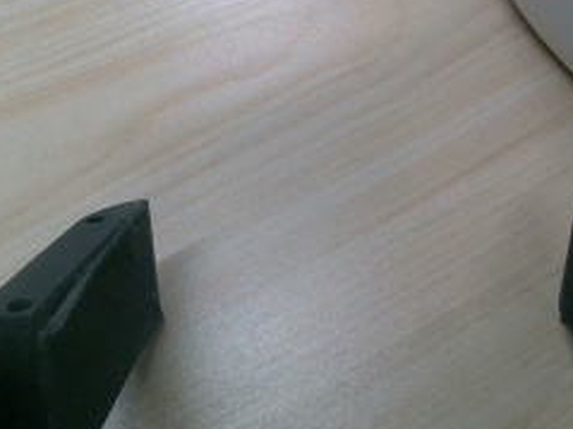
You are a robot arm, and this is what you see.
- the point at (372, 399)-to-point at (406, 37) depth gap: 39 mm
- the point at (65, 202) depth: 123 mm
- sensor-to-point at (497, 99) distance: 132 mm
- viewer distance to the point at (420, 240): 116 mm
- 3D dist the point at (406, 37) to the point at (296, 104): 38 mm
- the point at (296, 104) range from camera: 133 mm
